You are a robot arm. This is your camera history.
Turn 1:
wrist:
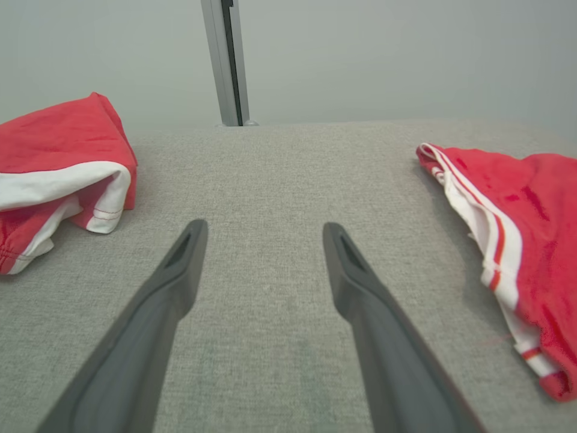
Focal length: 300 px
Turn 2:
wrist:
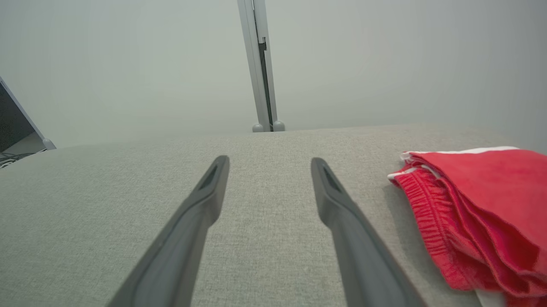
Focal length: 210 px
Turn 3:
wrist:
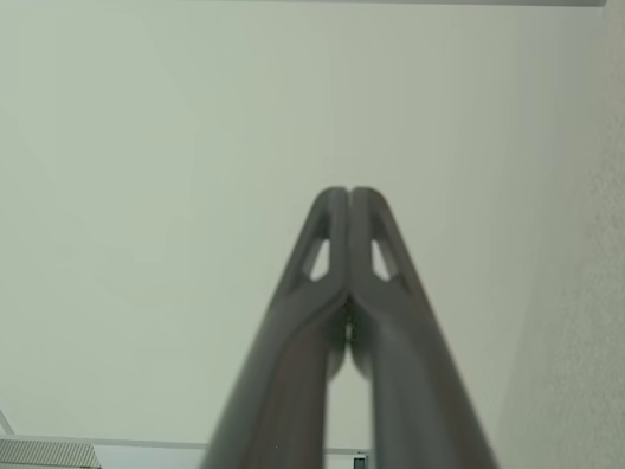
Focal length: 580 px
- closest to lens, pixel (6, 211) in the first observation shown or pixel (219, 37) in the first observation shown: pixel (6, 211) in the first observation shown
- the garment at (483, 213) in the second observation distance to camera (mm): 129
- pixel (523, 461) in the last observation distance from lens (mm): 504
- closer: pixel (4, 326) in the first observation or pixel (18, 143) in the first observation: pixel (4, 326) in the first observation
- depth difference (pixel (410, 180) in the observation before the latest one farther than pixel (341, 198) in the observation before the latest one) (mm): 104
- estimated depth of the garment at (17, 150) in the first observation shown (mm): 189
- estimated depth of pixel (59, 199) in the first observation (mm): 189
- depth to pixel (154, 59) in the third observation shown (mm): 712
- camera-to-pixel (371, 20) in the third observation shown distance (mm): 653
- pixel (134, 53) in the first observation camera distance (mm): 564
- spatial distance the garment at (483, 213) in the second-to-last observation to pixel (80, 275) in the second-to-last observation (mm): 336
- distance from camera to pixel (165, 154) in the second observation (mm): 369
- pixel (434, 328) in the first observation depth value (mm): 155
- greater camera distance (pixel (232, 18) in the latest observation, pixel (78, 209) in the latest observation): pixel (78, 209) in the latest observation
